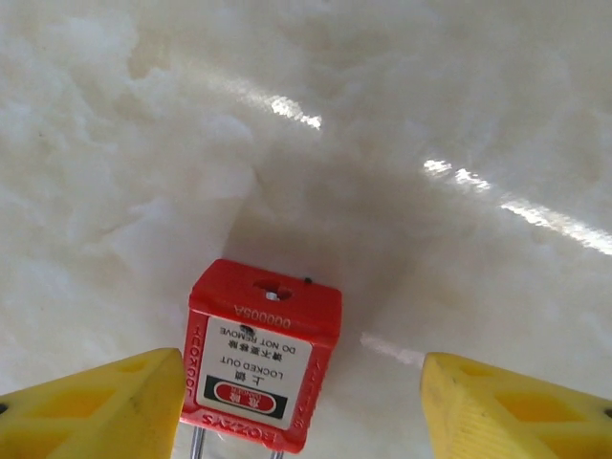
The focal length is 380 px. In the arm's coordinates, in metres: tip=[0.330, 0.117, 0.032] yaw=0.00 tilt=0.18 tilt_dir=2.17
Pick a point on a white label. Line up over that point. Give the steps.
White label: pixel (253, 367)
Spot straight below the gripper: (303, 364)
Error right in the picture ≈ -0.013 m
Error up in the picture ≈ -0.002 m
Picture right, in the arm's axes = (cos(yaw), sin(yaw)) = (cos(0.00), sin(0.00)) = (1.000, 0.000)
Picture up, in the arm's axes = (-sin(yaw), cos(yaw)) = (0.000, 1.000)
Move = error right * picture right + error up * picture up = -0.013 * (1.000, 0.000) + (-0.002) * (0.000, 1.000) = (-0.013, -0.002) m
Goal = tip + move = (0.330, 0.117) + (-0.013, -0.002) = (0.317, 0.115) m
Length of the move = sqrt((-0.013)^2 + (-0.002)^2) = 0.013 m
Lined up already (within 0.02 m)? 0.013 < 0.02, so yes
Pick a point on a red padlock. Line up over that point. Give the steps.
Red padlock: pixel (264, 327)
Spot straight below the gripper: (303, 364)
Error right in the picture ≈ -0.010 m
Error up in the picture ≈ 0.010 m
Picture right, in the arm's axes = (cos(yaw), sin(yaw)) = (cos(0.00), sin(0.00)) = (1.000, 0.000)
Picture up, in the arm's axes = (-sin(yaw), cos(yaw)) = (0.000, 1.000)
Move = error right * picture right + error up * picture up = -0.010 * (1.000, 0.000) + 0.010 * (0.000, 1.000) = (-0.010, 0.010) m
Goal = tip + move = (0.330, 0.117) + (-0.010, 0.010) = (0.320, 0.127) m
Length of the move = sqrt((-0.010)^2 + 0.010^2) = 0.014 m
Lined up already (within 0.02 m)? 0.014 < 0.02, so yes
